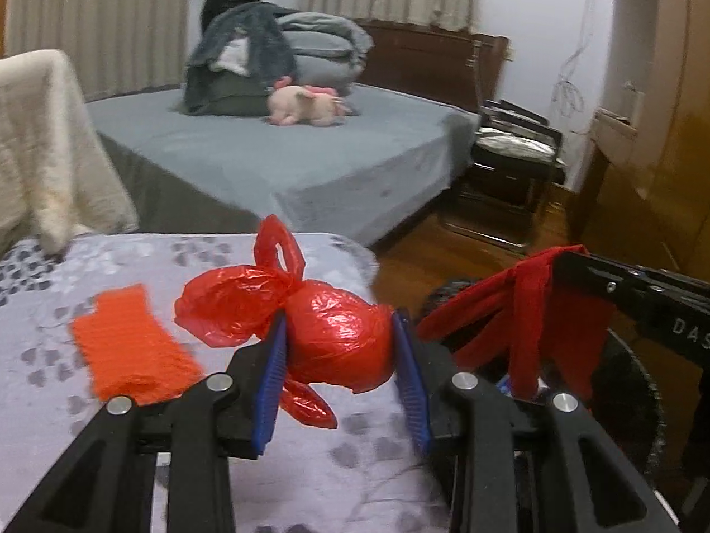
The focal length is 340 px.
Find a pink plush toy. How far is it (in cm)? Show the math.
Location: (292, 103)
Opposite edges: (267, 100), (342, 102)
Span in pixels = sqrt((342 - 267)^2 + (102 - 100)^2) = 75 px
Real span: about 28.9 cm
Depth = focal length * real span / span in pixels = 340 * 28.9 / 75 = 131.0 cm
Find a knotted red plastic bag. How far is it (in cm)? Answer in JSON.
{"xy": [339, 335], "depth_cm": 10.9}
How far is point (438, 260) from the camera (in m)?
1.39
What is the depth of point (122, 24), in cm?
175.9
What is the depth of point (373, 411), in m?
0.27
